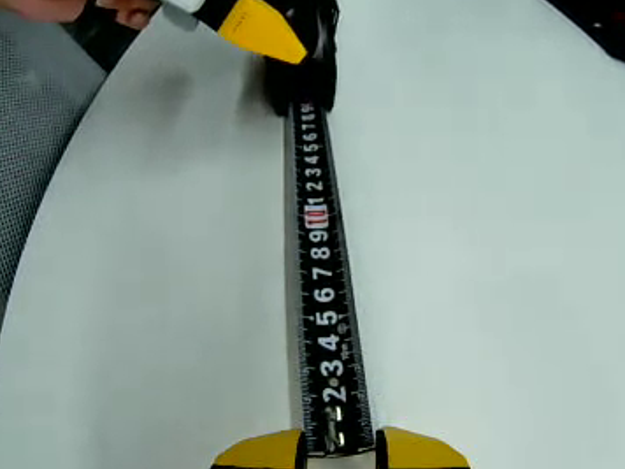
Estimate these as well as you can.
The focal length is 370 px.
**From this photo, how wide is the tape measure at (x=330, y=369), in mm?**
22 mm

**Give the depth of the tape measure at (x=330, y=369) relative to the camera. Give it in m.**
0.13 m

